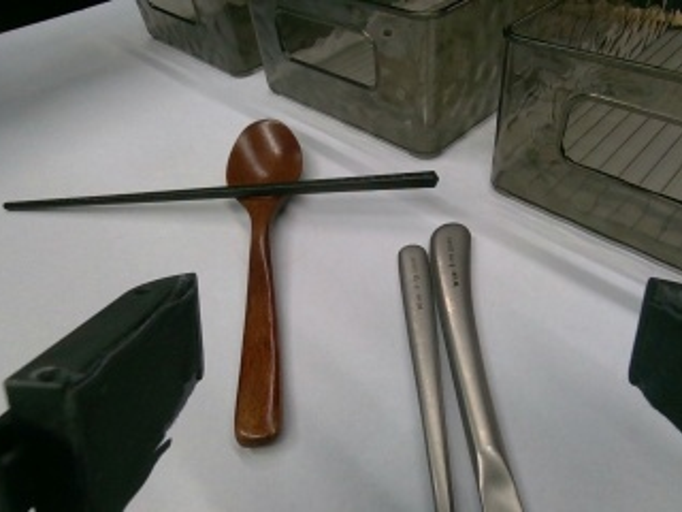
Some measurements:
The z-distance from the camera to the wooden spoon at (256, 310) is 18.7 cm.
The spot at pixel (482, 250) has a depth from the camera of 20.2 cm.
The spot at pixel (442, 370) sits 16.5 cm from the camera.
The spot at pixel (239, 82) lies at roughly 35.1 cm from the camera.
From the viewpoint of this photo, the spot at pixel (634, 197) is 17.6 cm away.
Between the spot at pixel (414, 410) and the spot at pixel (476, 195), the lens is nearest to the spot at pixel (414, 410).
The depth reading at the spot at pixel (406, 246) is 20.7 cm.
